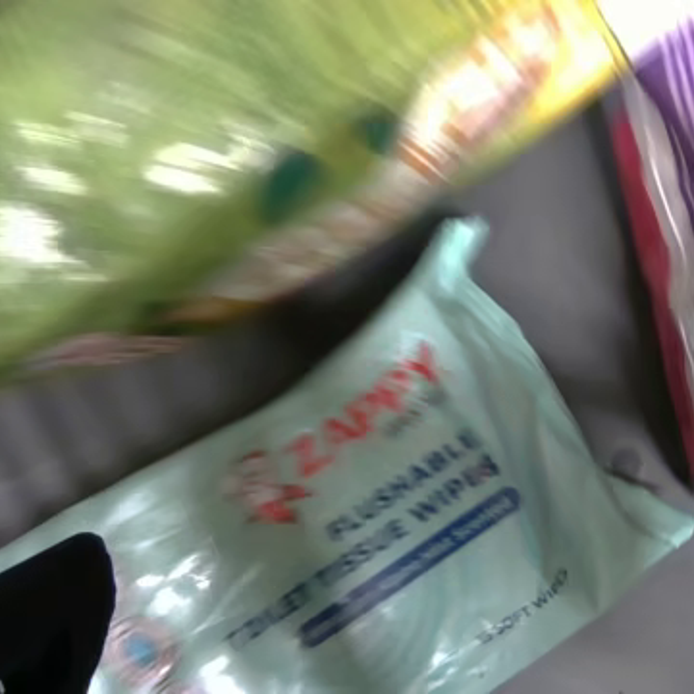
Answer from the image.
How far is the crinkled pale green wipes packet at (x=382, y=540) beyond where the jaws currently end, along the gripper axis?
0.018 meters
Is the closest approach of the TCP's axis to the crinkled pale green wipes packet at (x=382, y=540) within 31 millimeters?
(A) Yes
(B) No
A
